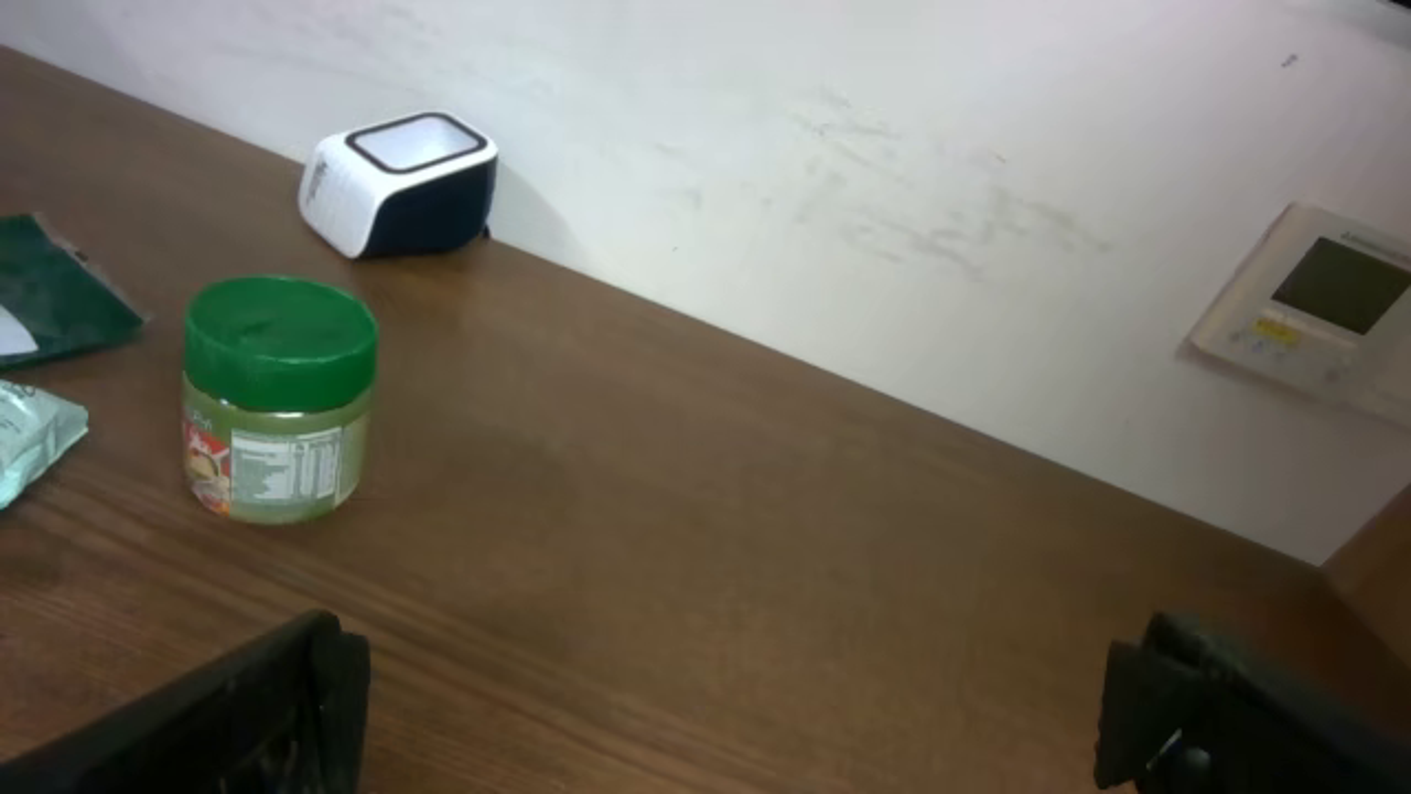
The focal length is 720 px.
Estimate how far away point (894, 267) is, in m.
0.59
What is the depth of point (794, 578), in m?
0.39
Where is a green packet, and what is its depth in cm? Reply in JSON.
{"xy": [40, 420], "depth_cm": 26.7}
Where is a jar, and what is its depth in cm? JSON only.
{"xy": [281, 331], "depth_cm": 26.8}
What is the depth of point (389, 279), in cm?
50.6
